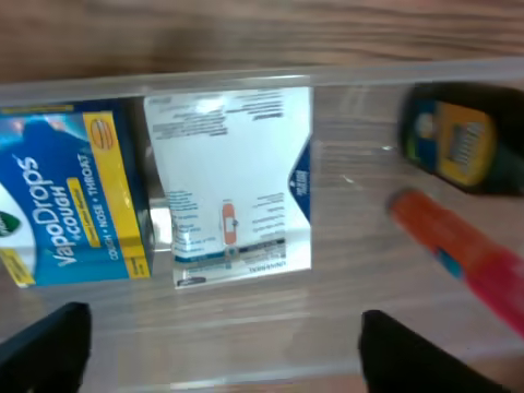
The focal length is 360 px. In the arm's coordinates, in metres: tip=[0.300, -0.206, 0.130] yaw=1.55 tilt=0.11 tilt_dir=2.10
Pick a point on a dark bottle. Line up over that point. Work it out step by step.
Dark bottle: pixel (483, 137)
Where the gripper would land: (205, 192)
Error right in the image ≈ 0.123 m
Error up in the image ≈ 0.034 m
Image right, in the arm's axes = (cos(yaw), sin(yaw)) = (cos(1.55), sin(1.55)) = (0.021, 1.000)
Image up, in the arm's axes = (-sin(yaw), cos(yaw)) = (-1.000, 0.021)
Move = error right × image right + error up × image up = 0.123 × (0.021, 1.000) + 0.034 × (-1.000, 0.021) = (-0.031, 0.124) m
Goal = tip + move = (0.300, -0.206) + (-0.031, 0.124) = (0.269, -0.082) m
Distance to move = √((-0.031)² + 0.124²) = 0.128 m
Lined up already (within 0.02 m)? 0.128 ≥ 0.02, so no
